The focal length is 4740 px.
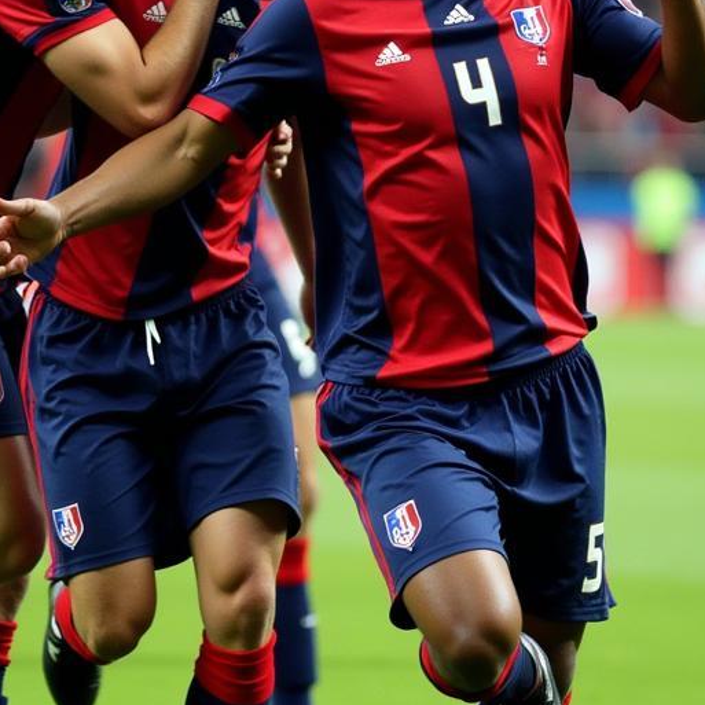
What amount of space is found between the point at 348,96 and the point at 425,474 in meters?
0.78

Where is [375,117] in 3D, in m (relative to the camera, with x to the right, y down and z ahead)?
(0.04, -0.42, 8.51)

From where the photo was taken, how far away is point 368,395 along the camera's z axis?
8550 mm

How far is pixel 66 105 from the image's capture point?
9.72 m

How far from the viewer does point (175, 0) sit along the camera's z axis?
9.23 meters

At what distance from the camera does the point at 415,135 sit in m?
8.48

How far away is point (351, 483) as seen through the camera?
855 cm

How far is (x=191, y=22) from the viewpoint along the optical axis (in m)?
8.93

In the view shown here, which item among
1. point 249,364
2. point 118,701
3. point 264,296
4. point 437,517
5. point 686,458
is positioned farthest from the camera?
point 686,458

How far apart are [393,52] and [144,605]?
1.40m

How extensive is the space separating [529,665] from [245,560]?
45.3 inches

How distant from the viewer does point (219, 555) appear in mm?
9027

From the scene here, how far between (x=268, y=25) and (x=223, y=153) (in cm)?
25

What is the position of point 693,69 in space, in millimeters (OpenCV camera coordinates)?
(608, -505, 8480)

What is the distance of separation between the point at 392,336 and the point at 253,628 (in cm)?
79

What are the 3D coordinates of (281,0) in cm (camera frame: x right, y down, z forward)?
(-13, -64, 866)

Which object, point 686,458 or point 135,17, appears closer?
point 135,17

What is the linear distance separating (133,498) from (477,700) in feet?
4.85

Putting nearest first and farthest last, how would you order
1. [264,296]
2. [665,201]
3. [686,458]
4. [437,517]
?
[437,517] < [264,296] < [686,458] < [665,201]

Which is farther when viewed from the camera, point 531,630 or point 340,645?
point 340,645

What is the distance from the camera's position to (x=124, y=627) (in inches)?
367

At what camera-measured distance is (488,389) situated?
8.46 metres

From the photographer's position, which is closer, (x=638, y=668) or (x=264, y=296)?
(x=264, y=296)
